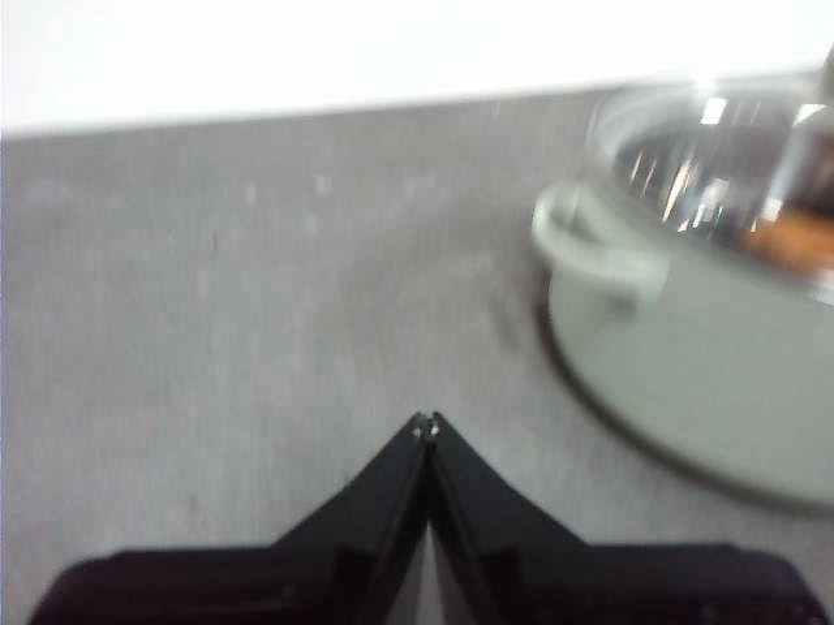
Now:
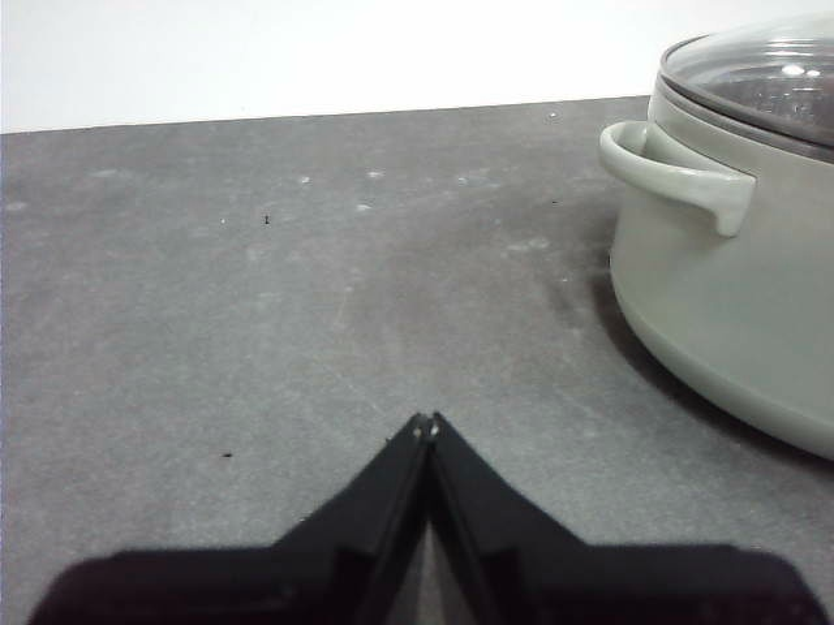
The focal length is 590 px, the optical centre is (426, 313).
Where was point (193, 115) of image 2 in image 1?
[130, 117]
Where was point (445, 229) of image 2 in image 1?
[394, 246]
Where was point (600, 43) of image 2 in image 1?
[540, 40]
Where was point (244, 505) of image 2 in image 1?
hidden
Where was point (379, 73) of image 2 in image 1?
[322, 72]
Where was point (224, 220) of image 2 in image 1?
[172, 242]
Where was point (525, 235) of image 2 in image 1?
[471, 250]
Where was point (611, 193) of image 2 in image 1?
hidden
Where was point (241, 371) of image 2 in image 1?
[201, 412]
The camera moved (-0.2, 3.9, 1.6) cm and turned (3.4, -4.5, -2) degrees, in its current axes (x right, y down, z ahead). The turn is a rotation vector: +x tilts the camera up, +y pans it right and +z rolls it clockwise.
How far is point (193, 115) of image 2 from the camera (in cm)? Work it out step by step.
Match in image 1: (130, 117)
Lens distortion: small
Without the rotation = (130, 117) rotated by (-3.4, 4.5, 2) degrees = (196, 152)
Shift in y = 152 - 115 = 37 px
Pixels from centre = 152 - 313 = -161 px
Depth = (focal length × move down - pixels from centre × move ahead) / shift = (590 × 3.9 - (-161) × 1.6) / 37 = (2301 - (-257.6)) / 37 = 2558.6 / 37 = 69.2 cm
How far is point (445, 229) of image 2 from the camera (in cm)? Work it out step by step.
Match in image 1: (394, 246)
Lens distortion: small
Without the rotation = (394, 246) rotated by (-3.4, 4.5, 2) degrees = (442, 281)
Shift in y = 281 - 229 = 52 px
Pixels from centre = 281 - 313 = -32 px
Depth = (focal length × move down - pixels from centre × move ahead) / shift = (590 × 3.9 - (-32) × 1.6) / 52 = (2301 - (-51.2)) / 52 = 2352.2 / 52 = 45.2 cm
